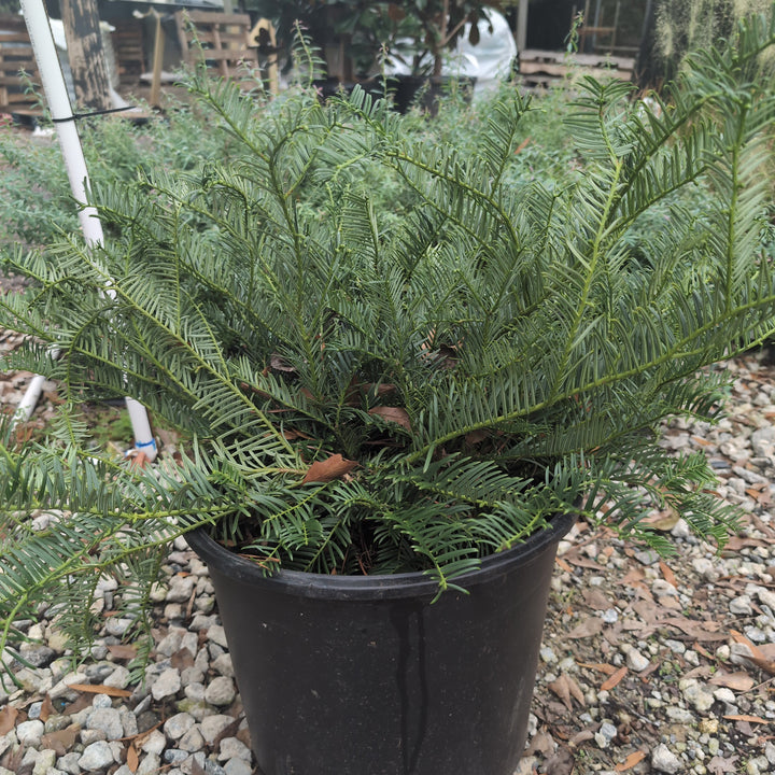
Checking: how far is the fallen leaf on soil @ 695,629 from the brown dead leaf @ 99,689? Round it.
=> roughly 57 cm
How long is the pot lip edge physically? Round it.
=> roughly 24 cm
